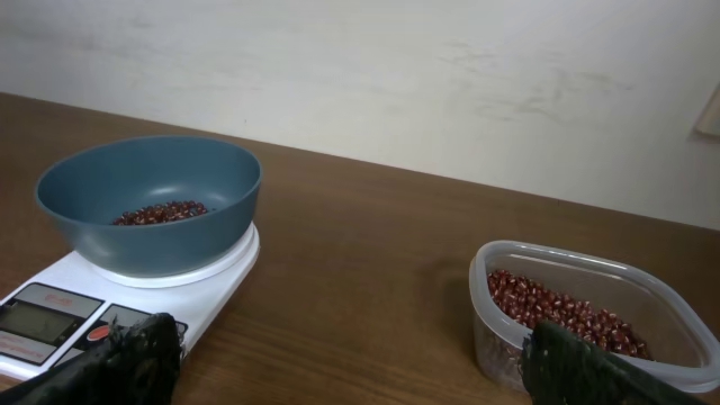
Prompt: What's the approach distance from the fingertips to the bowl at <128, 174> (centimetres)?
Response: 26.4

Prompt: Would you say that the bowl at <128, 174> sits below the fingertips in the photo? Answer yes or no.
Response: No.

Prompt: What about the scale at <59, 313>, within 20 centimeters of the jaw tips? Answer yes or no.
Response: No.

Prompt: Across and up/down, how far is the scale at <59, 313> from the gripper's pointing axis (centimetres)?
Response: left: 22.6; down: 11.9

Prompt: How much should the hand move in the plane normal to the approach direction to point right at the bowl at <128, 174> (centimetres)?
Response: left: 22.8; down: 5.4

